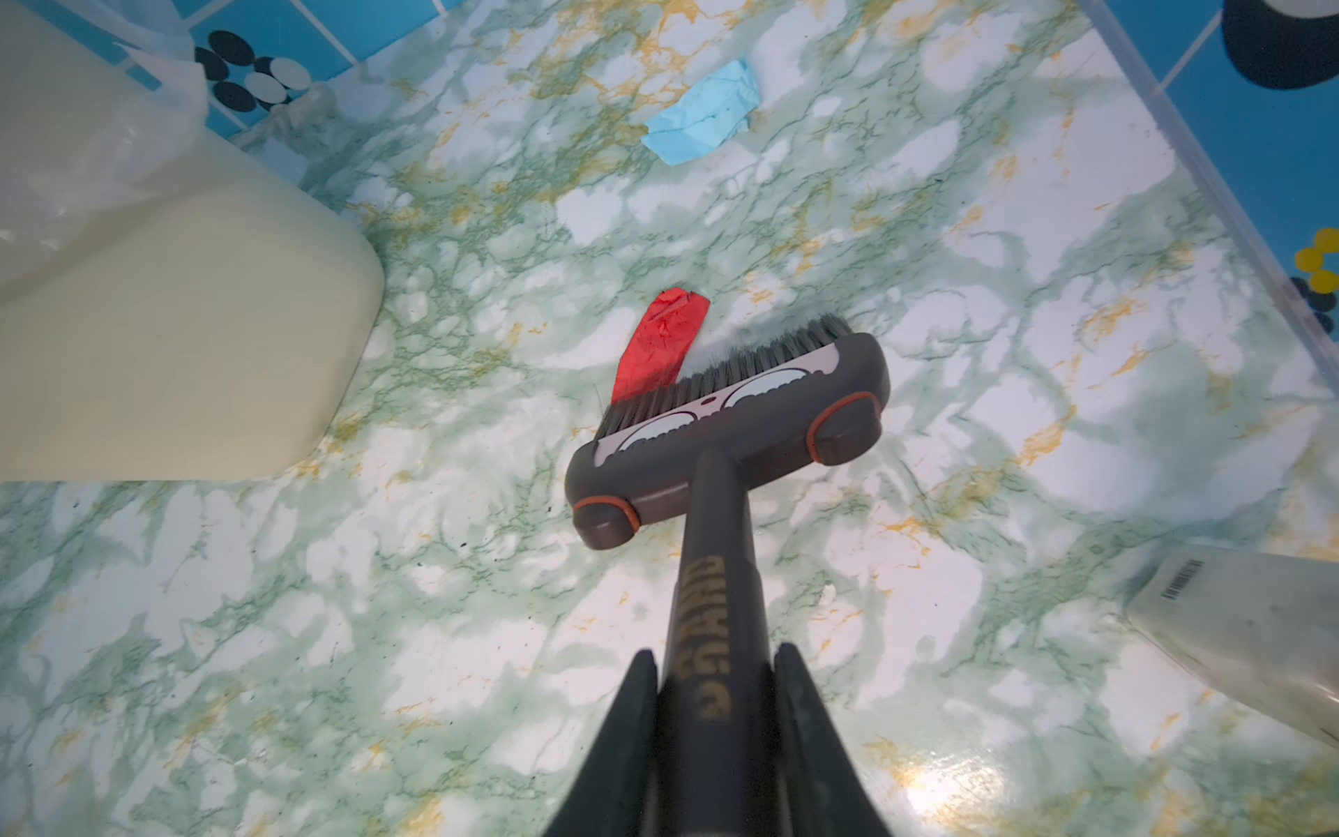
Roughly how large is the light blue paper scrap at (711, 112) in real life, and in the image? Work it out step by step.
Actual span ≈ 7.5 cm
Opposite edges: (652, 150), (757, 83)
Span in pixels = sqrt((757 - 652)^2 + (150 - 83)^2) = 125 px
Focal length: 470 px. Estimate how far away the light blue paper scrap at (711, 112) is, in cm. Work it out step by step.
Depth = focal length * actual span / span in pixels = 470 * 7.5 / 125 = 28.2 cm
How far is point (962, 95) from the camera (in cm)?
27.3
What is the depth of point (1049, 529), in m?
0.224
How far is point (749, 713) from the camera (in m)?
0.074
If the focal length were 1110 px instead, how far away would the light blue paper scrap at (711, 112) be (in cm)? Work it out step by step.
Depth = focal length * actual span / span in pixels = 1110 * 7.5 / 125 = 66.6 cm
